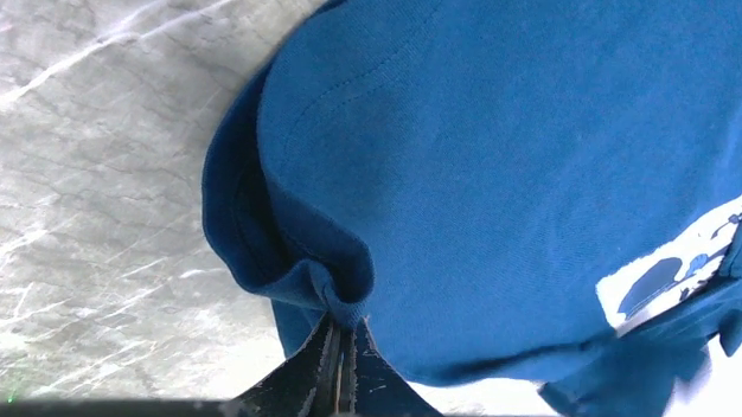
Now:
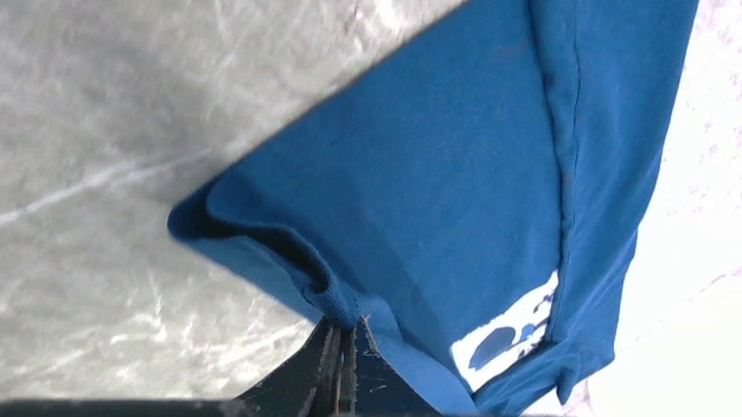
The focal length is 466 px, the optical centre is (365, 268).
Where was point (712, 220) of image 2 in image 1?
out of view
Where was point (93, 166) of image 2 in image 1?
[106, 8]
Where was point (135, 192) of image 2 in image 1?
[175, 49]
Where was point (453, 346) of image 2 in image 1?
[600, 284]
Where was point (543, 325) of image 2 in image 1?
[719, 256]
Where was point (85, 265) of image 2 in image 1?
[130, 173]
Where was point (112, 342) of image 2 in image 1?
[183, 279]
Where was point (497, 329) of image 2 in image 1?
[661, 261]
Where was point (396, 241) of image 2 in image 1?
[545, 130]
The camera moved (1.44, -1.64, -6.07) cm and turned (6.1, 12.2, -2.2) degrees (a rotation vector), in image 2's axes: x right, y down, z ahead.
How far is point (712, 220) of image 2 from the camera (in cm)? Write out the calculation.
Same point in image 1: out of view, so can't triangulate
Depth by eye: about 51.0 cm
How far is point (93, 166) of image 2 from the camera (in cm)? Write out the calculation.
Same point in image 1: (106, 8)
Lens distortion: small
With the camera's turn undone = (106, 8) rotated by (-6.1, -12.2, 2.2) degrees = (-12, 24)
Parallax in y = 24 - 166 = -142 px
Pixels from centre = 24 - 268 = -244 px
Depth = (focal length * move down - pixels from centre * move ahead) / parallax = (466 * (-1.64) - (-244) * (-6.07)) / (-142) = (-764.24 - 1481.08) / (-142) = -2245.32 / (-142) = 15.8 cm
